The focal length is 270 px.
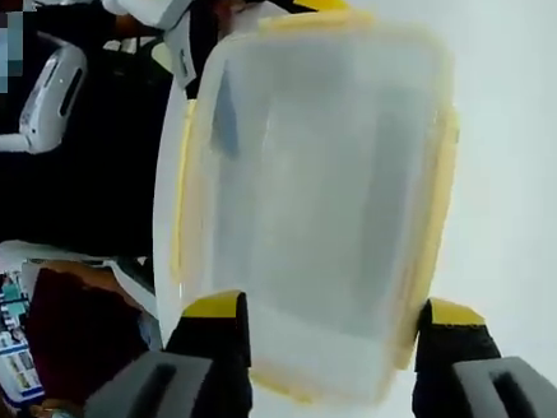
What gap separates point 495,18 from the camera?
0.118 meters

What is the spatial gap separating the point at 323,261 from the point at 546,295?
18.3 centimetres

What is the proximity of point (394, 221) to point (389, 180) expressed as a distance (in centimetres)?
2.9

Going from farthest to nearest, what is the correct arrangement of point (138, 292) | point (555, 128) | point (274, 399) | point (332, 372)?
point (138, 292) > point (274, 399) > point (332, 372) > point (555, 128)

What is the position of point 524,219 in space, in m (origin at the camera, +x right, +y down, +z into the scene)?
(0.166, 0.013, 0.128)

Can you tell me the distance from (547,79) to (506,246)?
13.5cm

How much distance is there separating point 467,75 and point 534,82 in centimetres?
5.9

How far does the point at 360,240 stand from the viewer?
187 millimetres

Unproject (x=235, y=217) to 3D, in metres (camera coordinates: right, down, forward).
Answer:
(-0.039, 0.008, 0.240)

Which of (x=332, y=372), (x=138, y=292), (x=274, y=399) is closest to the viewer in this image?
(x=332, y=372)

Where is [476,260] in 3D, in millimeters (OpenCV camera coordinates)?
(134, 40, 148)

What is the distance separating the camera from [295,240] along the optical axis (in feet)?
0.697

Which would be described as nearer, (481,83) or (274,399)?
(481,83)

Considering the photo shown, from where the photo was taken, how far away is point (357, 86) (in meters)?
0.179

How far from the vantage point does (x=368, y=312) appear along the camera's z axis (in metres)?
0.187

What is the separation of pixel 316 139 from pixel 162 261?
22.9 centimetres

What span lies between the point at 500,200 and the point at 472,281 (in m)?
0.061

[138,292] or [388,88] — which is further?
[138,292]

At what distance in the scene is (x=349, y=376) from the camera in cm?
19.8

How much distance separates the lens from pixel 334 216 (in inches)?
7.69

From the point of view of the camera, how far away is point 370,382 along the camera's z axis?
0.190m

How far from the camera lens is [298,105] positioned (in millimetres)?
202

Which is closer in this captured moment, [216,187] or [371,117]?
[371,117]
